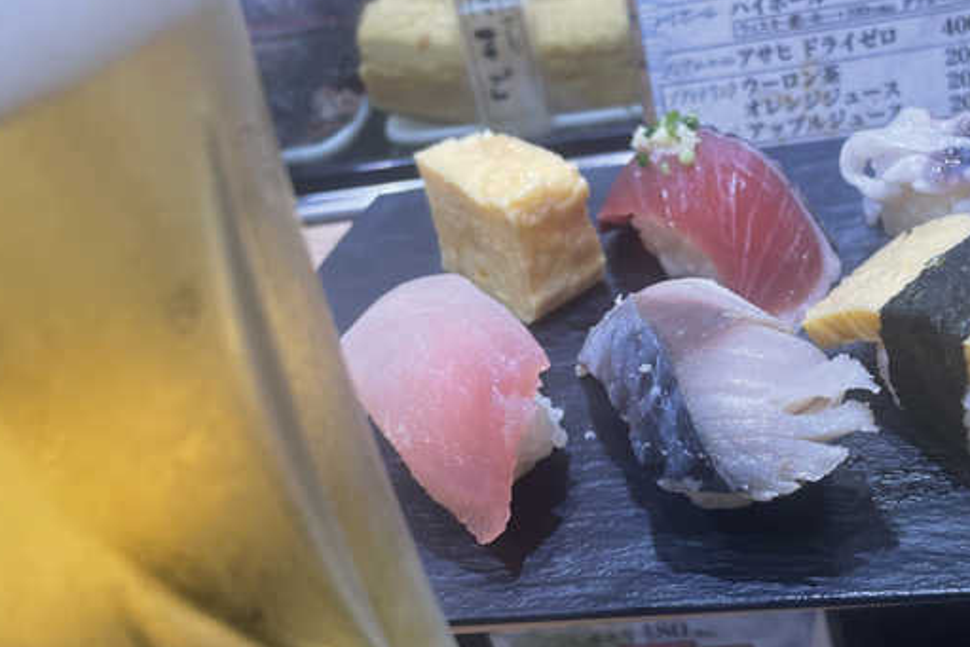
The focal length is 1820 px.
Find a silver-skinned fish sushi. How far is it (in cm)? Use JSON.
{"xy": [724, 393], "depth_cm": 29.1}
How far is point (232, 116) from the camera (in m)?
0.173
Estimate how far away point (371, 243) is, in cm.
39.0
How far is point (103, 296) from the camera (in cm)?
16.7
